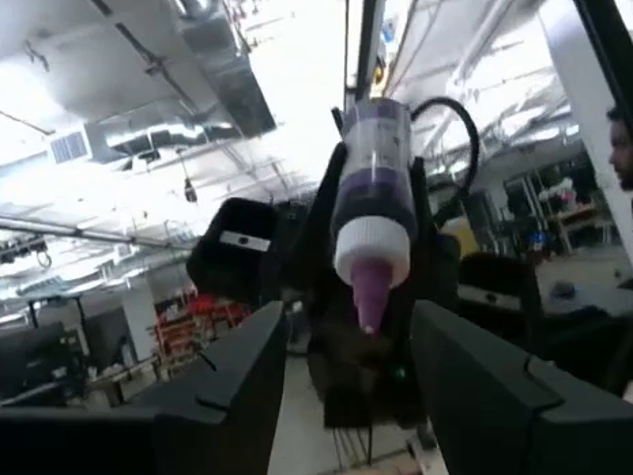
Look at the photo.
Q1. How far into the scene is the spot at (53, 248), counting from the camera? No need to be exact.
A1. 205 inches

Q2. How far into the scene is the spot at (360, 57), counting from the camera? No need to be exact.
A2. 120 inches

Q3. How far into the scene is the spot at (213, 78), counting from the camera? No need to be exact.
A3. 128 inches

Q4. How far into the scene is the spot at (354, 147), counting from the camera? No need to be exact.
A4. 8 inches

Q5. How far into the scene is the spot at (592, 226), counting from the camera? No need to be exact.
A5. 186 inches

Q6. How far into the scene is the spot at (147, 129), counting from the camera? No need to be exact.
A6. 144 inches

